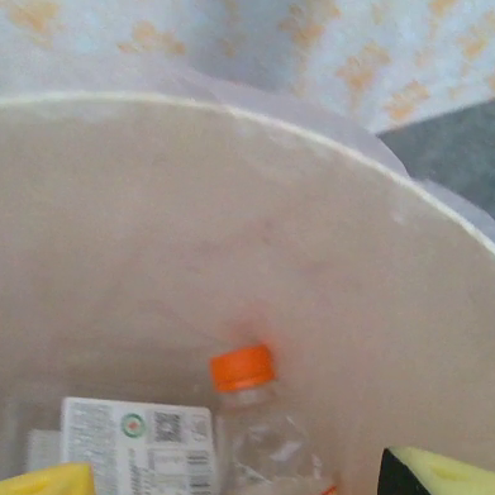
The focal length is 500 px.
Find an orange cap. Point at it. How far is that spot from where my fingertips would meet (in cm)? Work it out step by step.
Where the fingertips would meet: pixel (235, 474), depth ≈ 9.4 cm
Orange cap: pixel (239, 370), depth ≈ 23.0 cm
Forward = object depth − fingertip depth = 23.0 − 9.4 = 13.6 cm
Right of the fingertips ≈ 0.4 cm
Down from the fingertips ≈ 0.2 cm
Total distance = √(forward² + right² + down²) = √(13.6² + 0.4² + 0.2²) = 13.6 cm
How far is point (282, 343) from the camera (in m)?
0.23
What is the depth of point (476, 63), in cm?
54.9
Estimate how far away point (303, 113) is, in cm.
14.9
